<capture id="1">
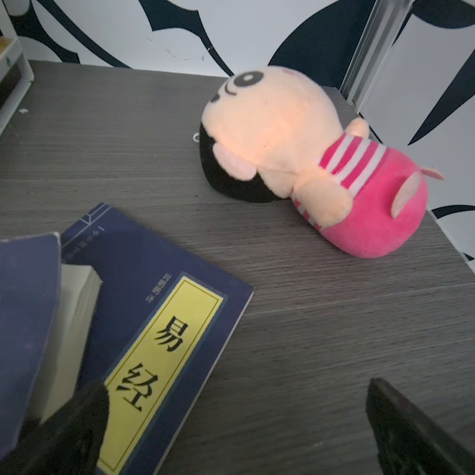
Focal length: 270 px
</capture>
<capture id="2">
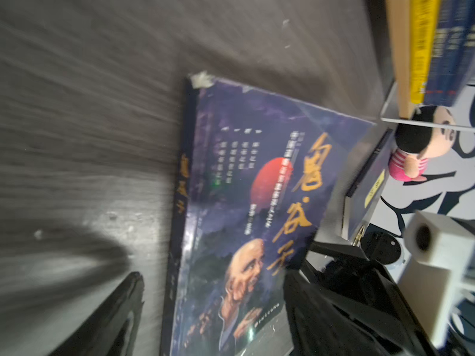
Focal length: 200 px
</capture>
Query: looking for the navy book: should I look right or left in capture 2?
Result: Right
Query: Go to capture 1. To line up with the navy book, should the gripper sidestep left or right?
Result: Left
